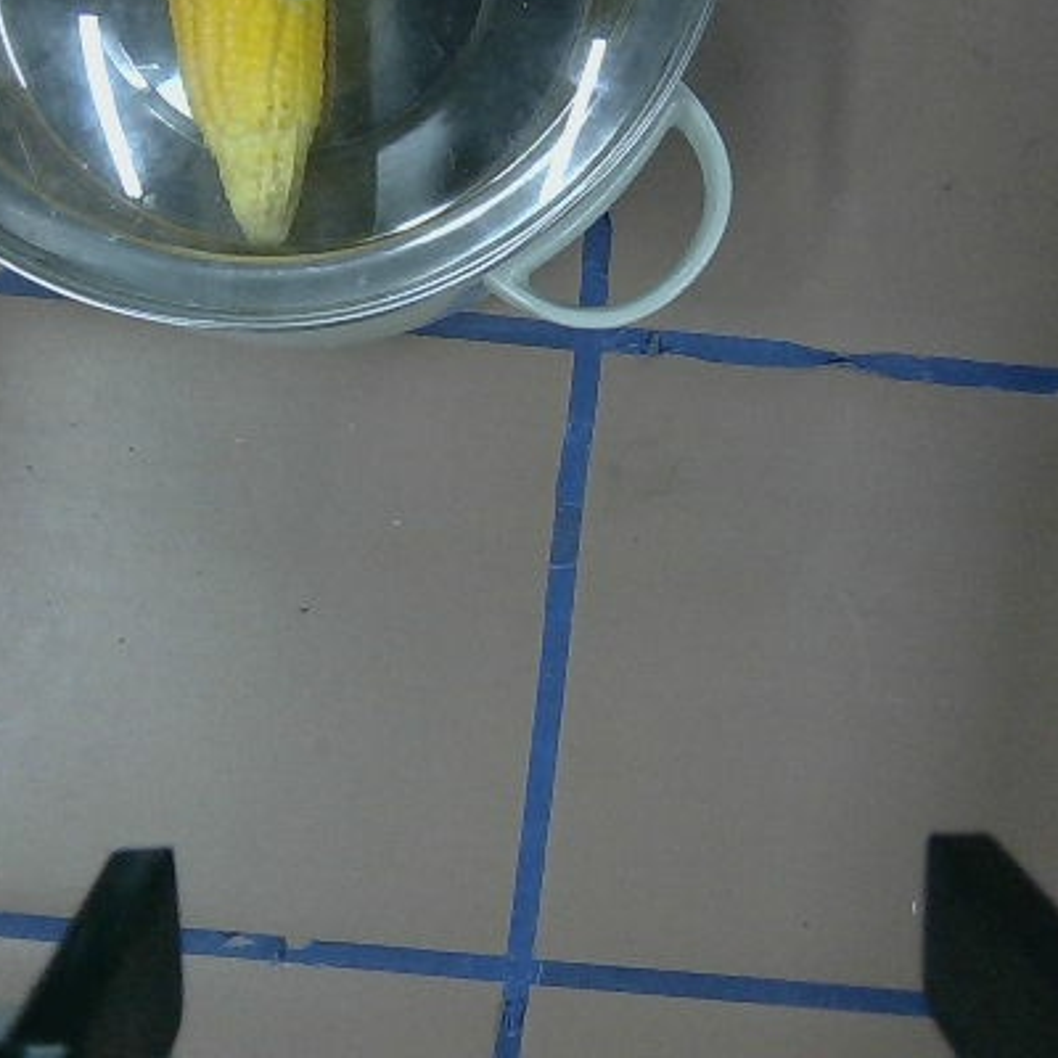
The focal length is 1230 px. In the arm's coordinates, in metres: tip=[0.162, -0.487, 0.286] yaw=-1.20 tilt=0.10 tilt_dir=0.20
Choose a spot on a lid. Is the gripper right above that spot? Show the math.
Lid: at (413, 80)
Where the gripper would land: (475, 573)
Gap right in the image ≈ -0.017 m
Gap up in the image ≈ 0.168 m
Image right, in the arm's axes = (cos(yaw), sin(yaw)) = (cos(-1.20), sin(-1.20)) = (0.362, -0.932)
Image up, in the arm's axes = (-sin(yaw), cos(yaw)) = (0.932, 0.362)
Move = gap right × image right + gap up × image up = -0.017 × (0.362, -0.932) + 0.168 × (0.932, 0.362) = (0.150, 0.077) m
Target = tip + move = (0.162, -0.487) + (0.150, 0.077) = (0.312, -0.410) m
Length of the move = √(0.150² + 0.077²) = 0.169 m
Lined up (within 0.02 m)? 0.169 ≥ 0.02, so no
